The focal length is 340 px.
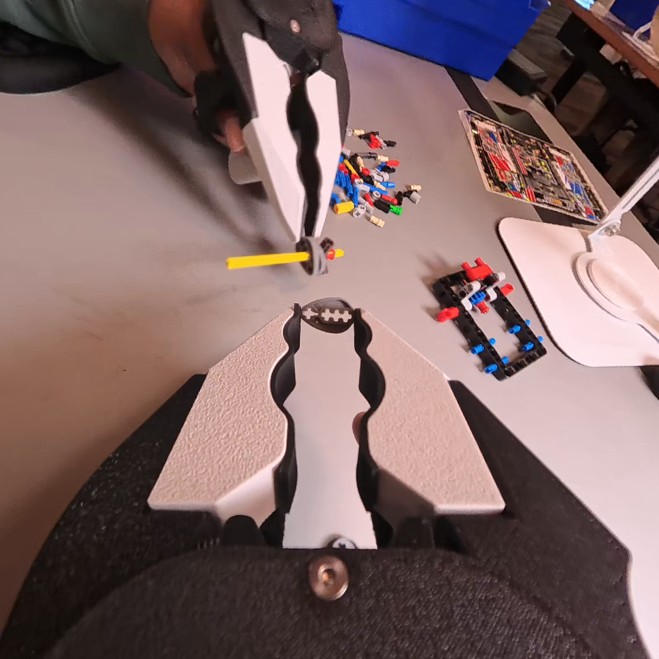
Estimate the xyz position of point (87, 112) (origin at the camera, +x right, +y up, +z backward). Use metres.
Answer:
(-0.177, 0.158, -0.254)

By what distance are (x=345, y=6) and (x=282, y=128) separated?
1.338 feet

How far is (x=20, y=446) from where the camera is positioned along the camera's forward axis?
0.461ft

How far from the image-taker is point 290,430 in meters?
0.078

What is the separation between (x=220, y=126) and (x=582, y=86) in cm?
427.2

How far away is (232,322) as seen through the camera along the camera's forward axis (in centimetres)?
20.1

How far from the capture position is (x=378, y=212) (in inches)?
11.72

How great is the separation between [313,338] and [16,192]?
19.4 centimetres

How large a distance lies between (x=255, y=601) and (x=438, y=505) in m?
0.035

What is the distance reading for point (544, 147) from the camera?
1.601 feet

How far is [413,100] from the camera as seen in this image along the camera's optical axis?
43.6 centimetres

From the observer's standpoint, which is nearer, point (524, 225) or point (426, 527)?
point (426, 527)

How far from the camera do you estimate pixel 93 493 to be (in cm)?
6.3

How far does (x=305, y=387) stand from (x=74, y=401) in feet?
0.363

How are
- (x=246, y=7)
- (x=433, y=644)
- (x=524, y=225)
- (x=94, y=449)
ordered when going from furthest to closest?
(x=524, y=225), (x=246, y=7), (x=94, y=449), (x=433, y=644)

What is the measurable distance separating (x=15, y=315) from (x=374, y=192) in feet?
0.868

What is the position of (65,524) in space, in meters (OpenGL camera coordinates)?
(-0.049, -0.036, -0.061)

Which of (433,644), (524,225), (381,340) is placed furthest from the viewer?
(524,225)

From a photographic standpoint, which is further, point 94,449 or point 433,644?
point 94,449

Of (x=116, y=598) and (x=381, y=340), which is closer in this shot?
(x=116, y=598)

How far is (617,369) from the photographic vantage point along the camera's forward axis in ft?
0.935

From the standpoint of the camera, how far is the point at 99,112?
10.10 inches

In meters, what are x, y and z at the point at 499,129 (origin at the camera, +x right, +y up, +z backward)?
(0.233, 0.271, -0.469)
